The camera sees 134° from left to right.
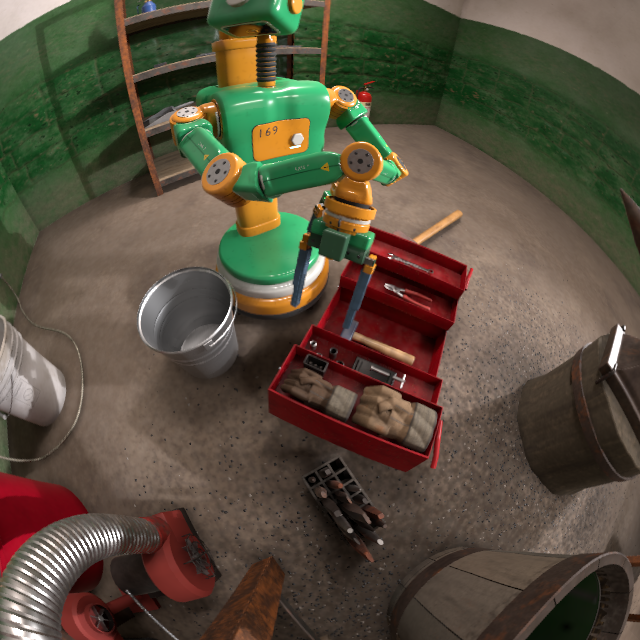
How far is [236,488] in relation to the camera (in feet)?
2.095

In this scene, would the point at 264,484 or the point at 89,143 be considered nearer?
the point at 264,484

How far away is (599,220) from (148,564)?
3.541 metres

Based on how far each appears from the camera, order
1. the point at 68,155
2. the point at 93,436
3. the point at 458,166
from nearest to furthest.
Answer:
the point at 93,436
the point at 68,155
the point at 458,166

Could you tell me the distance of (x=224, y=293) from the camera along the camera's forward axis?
2.466 ft

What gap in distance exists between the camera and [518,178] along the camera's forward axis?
204.1 centimetres

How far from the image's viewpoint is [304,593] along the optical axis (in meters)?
0.475

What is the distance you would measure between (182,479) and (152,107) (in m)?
2.169

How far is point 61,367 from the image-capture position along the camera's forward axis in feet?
2.498

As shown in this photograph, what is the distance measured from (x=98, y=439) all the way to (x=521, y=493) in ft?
4.737

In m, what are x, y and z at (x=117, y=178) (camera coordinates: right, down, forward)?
(-1.528, -1.068, 1.475)

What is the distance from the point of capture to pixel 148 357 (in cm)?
83.3

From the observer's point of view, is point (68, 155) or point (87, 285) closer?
point (87, 285)

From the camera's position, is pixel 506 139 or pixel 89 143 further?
pixel 506 139

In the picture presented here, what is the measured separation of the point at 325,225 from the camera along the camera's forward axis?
0.347 metres

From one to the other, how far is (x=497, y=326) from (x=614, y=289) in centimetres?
166.7

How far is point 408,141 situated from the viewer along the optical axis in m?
2.100

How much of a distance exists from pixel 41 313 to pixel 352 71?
289.7cm

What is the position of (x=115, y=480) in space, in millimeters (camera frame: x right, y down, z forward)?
(-644, 506, 588)

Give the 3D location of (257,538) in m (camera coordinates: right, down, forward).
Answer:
(-0.169, 0.591, 0.563)

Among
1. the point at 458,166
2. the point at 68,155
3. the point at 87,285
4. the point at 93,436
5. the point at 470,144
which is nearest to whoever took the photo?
the point at 93,436

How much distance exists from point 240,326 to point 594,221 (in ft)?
10.223

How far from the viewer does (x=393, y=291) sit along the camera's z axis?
0.886 meters
